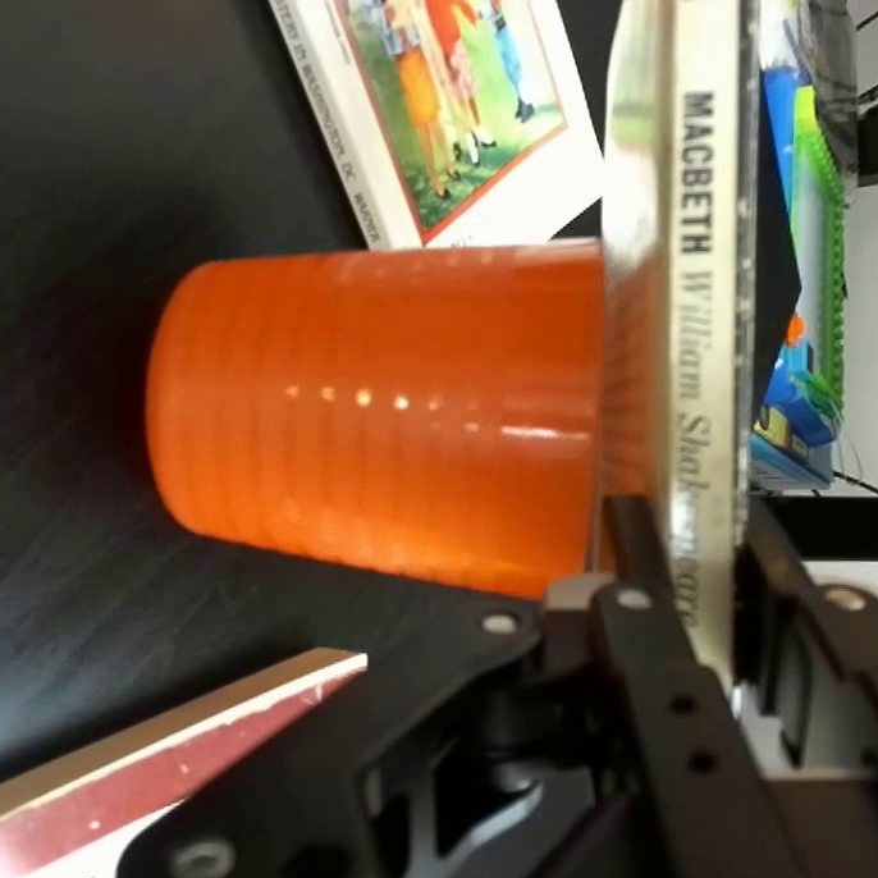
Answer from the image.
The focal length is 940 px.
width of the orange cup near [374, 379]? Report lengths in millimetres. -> 65
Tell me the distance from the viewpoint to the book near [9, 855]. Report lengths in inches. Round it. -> 7
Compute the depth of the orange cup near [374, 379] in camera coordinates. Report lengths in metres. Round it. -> 0.18
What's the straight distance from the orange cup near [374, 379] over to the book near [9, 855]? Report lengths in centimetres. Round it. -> 11
